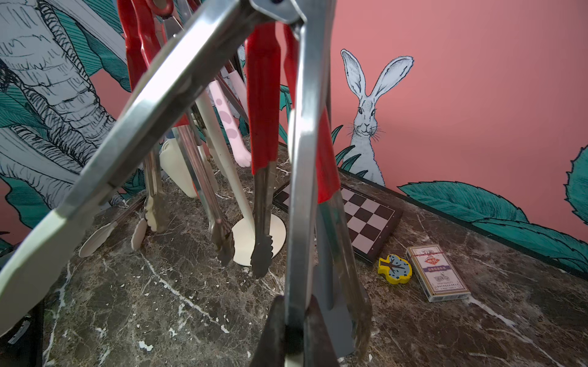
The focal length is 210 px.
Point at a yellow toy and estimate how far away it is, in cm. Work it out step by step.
Location: (395, 266)
Edge pixels: (388, 281), (400, 257)
Apparent size = √((400 − 388)² + (281 − 257)²) = 27 px
Real size ≈ 4.9 cm
Depth = focal length × real size / apparent size = 210 × 4.9 / 27 = 38.1 cm
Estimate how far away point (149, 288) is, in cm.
42.3
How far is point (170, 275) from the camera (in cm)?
43.9
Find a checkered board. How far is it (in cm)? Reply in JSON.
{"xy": [372, 219], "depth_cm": 44.3}
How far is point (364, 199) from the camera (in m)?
0.489
